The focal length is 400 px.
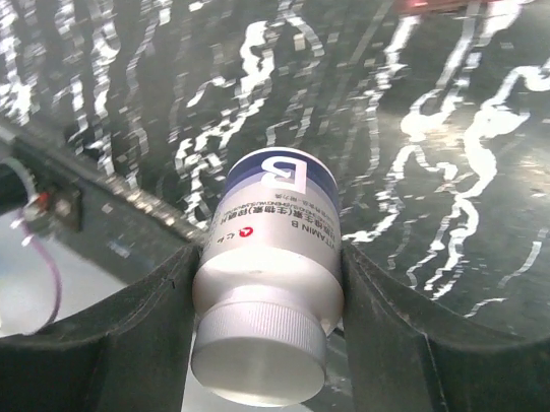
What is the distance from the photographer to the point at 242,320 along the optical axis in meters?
0.106

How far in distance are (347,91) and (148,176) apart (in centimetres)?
22.7

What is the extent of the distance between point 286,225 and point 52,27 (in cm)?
38.6

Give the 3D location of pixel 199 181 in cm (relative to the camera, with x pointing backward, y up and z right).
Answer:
(-37.7, 2.4, -7.1)

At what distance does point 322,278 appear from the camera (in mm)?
119

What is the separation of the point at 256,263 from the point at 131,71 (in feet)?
1.008

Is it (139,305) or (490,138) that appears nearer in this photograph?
(139,305)

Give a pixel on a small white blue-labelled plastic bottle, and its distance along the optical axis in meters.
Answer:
[273,227], 0.125 meters

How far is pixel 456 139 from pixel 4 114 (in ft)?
1.671

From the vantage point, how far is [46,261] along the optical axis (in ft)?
1.937

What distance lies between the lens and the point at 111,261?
506 millimetres

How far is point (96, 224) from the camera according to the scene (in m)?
0.491

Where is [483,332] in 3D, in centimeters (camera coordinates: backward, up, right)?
(-7.1, -2.2, 3.7)

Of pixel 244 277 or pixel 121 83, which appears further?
pixel 121 83

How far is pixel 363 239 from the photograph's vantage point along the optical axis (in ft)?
1.051

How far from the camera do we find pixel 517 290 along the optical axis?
278 millimetres

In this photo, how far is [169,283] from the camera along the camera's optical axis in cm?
10.3

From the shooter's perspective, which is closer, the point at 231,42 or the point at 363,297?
the point at 363,297
